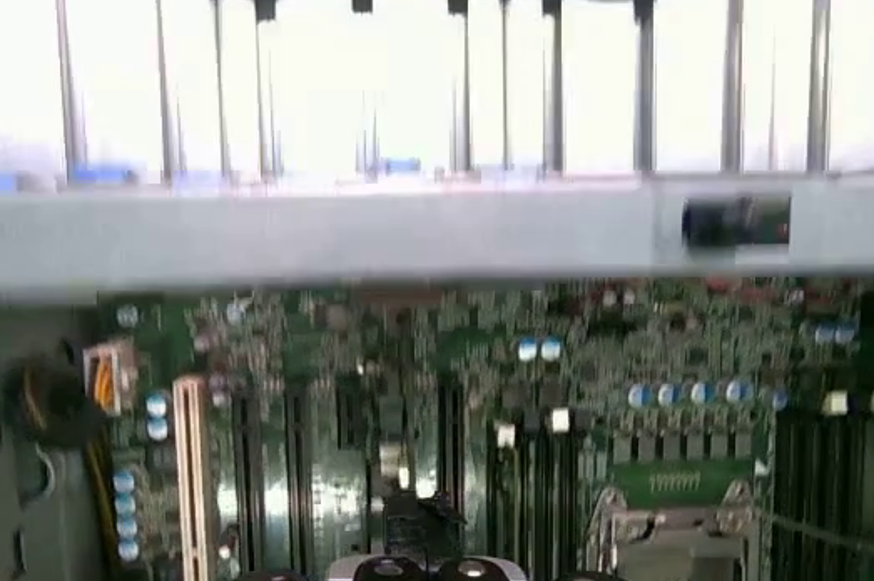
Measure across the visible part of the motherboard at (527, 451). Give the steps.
Actual span ≈ 27.4 cm
Opposite edges: (112, 451), (774, 451)
Span in pixels = 774 - 112 = 662 px
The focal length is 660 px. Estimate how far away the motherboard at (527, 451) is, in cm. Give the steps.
Distance from the camera = focal length · actual span / span in pixels = 660 · 27.4 / 662 = 27.3 cm
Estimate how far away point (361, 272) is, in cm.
11.0
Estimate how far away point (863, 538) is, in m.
0.281
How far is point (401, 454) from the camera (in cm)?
26.6
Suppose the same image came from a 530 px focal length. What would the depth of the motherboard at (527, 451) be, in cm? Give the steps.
Distance from the camera = focal length · actual span / span in pixels = 530 · 27.4 / 662 = 21.9 cm
